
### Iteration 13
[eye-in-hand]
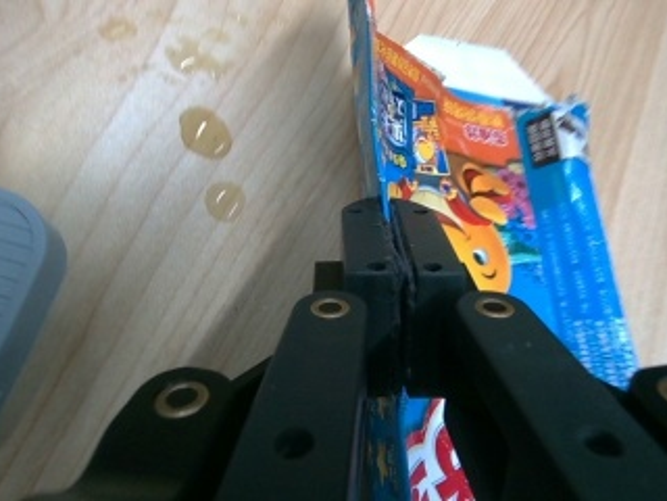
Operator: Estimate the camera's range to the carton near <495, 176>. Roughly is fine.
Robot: about 157mm
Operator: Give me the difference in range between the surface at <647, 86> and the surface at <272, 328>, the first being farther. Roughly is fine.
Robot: about 72mm
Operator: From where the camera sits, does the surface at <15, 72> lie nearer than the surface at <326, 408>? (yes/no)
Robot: no

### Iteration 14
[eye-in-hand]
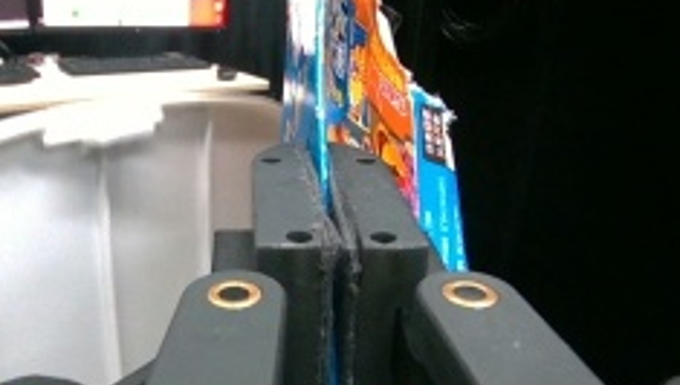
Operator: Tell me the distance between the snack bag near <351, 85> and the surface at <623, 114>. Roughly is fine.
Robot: about 1208mm
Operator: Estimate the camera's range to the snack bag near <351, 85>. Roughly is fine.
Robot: about 158mm
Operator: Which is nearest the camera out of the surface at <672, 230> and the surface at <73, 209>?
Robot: the surface at <73, 209>

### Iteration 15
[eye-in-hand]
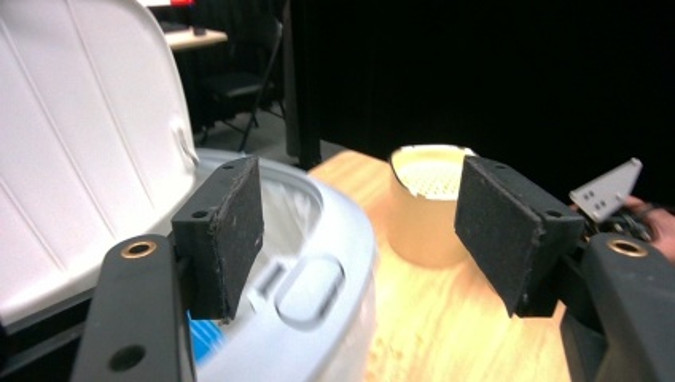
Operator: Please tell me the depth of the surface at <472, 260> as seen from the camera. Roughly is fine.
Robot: about 519mm
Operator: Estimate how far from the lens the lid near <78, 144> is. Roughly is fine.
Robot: about 194mm
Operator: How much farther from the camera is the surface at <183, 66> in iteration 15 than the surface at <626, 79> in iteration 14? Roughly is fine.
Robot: 863mm
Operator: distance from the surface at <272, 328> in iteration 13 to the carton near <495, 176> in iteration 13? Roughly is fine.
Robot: about 94mm
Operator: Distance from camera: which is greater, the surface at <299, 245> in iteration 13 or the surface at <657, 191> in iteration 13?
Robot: the surface at <657, 191> in iteration 13
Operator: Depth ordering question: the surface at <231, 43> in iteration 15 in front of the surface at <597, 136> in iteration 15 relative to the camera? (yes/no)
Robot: no
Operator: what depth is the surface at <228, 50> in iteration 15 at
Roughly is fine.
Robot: about 2252mm
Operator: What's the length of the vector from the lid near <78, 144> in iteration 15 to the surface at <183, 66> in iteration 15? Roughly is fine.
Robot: about 2179mm
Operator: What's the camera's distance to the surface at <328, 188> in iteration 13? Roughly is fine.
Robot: about 141mm
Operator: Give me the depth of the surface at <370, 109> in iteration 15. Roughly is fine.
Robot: about 1551mm
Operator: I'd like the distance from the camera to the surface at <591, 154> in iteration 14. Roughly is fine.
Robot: about 1308mm
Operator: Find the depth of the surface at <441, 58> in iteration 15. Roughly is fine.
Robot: about 1188mm
